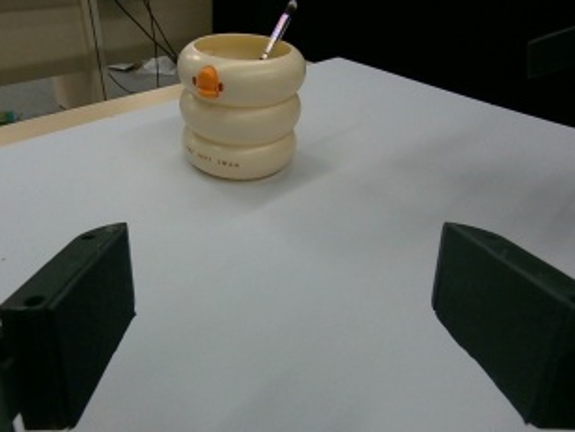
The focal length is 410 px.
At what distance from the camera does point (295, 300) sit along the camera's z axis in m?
0.25

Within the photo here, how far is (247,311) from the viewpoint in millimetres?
236

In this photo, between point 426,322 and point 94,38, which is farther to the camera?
point 94,38

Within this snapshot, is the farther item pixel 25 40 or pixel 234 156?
pixel 25 40

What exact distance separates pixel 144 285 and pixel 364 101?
0.39 meters

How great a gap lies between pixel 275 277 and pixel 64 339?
0.660 feet

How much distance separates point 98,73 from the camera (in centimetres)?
152.7

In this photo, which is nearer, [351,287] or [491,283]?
[491,283]

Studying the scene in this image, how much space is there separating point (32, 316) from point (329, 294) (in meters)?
0.21

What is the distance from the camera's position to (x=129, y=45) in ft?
5.00

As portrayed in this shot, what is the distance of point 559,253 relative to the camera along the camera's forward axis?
314mm

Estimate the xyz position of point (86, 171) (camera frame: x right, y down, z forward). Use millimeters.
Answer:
(-174, -39, 337)

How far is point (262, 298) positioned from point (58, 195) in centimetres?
18.8

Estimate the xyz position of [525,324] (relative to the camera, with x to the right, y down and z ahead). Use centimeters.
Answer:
(4.4, 2.0, 7.9)

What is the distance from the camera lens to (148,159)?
0.36 metres

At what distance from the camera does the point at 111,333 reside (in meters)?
0.08

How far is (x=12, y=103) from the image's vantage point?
5.981ft

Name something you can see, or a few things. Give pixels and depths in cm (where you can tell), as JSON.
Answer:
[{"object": "small orange beak-like knob", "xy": [206, 81], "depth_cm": 28.8}, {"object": "stick", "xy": [277, 27]}]
